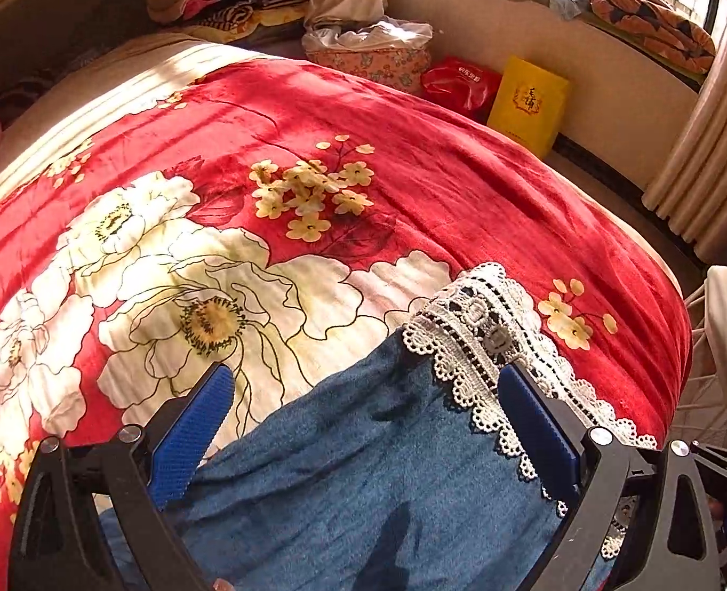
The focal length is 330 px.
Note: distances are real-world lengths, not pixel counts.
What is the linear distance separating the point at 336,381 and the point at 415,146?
225mm

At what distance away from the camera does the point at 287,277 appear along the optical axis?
0.674 feet

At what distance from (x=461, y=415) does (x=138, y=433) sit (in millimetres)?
135

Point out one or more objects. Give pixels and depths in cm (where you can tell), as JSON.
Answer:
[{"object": "white lace hem", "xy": [492, 353]}, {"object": "yellow bag", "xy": [527, 104], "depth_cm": 99.7}, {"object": "red bag", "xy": [461, 82], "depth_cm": 115.4}, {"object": "red floral blanket", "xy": [417, 176], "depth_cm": 25.1}, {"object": "white chair", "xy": [726, 341]}]

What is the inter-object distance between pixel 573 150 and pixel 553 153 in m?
0.097

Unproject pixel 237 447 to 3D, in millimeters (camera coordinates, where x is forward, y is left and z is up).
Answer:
(131, 57, -70)

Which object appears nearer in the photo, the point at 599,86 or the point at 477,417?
the point at 477,417

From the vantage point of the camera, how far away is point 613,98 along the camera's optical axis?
0.831 meters

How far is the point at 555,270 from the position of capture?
0.714 ft

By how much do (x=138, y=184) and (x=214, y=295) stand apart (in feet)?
0.547

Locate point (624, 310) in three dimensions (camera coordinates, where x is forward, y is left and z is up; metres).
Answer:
(0.203, -0.210, -0.016)

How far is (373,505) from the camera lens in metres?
0.125

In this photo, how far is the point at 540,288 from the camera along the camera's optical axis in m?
0.207

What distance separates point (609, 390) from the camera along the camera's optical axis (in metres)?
0.168

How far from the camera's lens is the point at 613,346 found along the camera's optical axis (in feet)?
0.604

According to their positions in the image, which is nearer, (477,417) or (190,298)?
(477,417)

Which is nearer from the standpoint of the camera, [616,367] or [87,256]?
[616,367]

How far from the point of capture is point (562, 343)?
0.606 ft
